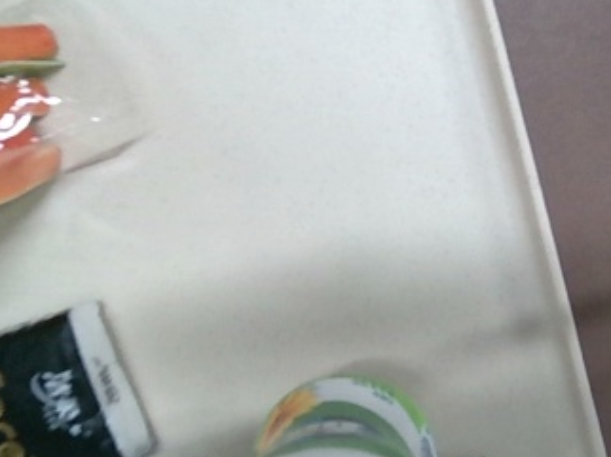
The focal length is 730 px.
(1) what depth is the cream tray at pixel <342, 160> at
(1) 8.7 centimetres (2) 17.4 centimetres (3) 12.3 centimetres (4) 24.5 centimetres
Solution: 4
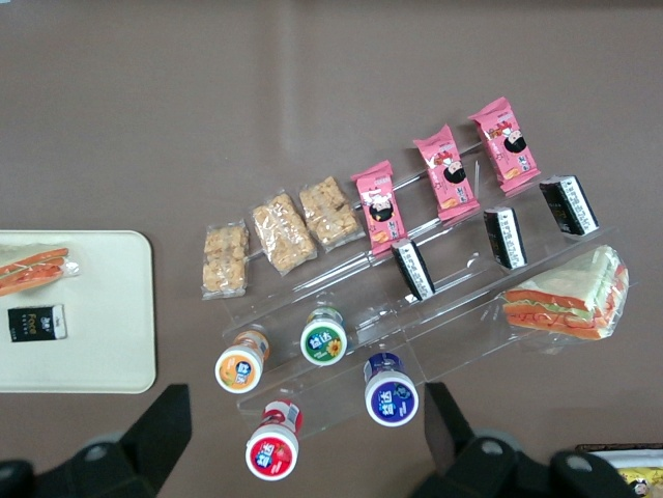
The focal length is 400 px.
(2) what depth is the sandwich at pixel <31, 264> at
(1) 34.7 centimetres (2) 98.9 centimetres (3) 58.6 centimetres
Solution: 3
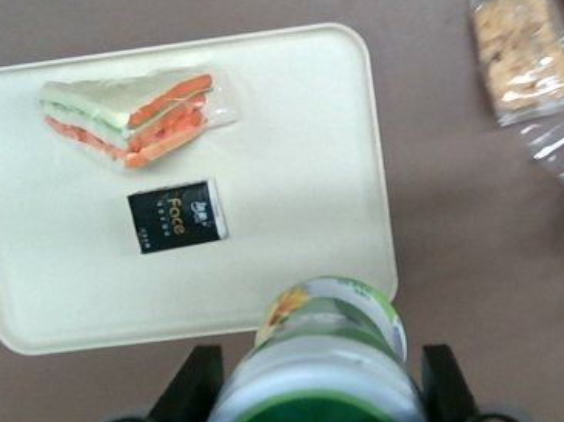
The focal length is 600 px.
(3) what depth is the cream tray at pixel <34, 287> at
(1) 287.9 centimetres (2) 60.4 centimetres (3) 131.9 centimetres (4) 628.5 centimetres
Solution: 2
